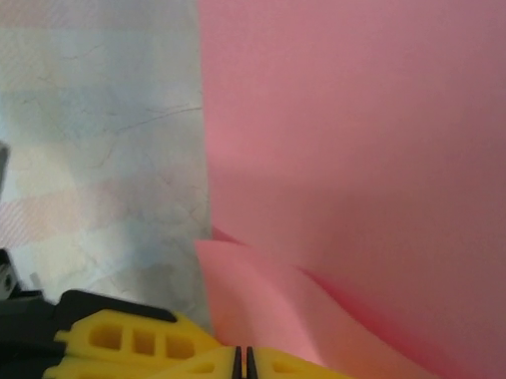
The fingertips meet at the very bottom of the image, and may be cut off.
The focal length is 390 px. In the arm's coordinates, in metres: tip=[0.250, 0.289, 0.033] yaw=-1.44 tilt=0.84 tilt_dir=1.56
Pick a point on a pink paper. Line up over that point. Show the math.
Pink paper: at (265, 304)
Going straight down, the gripper lands at: (307, 326)
Offset right in the image ≈ -0.015 m
Offset up in the image ≈ 0.000 m
Image right, in the arm's axes = (cos(yaw), sin(yaw)) = (cos(-1.44), sin(-1.44)) = (0.130, -0.991)
Image up, in the arm's axes = (-sin(yaw), cos(yaw)) = (0.991, 0.130)
Move = offset right × image right + offset up × image up = -0.015 × (0.130, -0.991) + 0.000 × (0.991, 0.130) = (-0.002, 0.015) m
Goal = tip + move = (0.250, 0.289) + (-0.002, 0.015) = (0.248, 0.304) m
Distance to move = √((-0.002)² + 0.015²) = 0.015 m
Lined up before moving (within 0.02 m)? 0.015 < 0.02, so yes
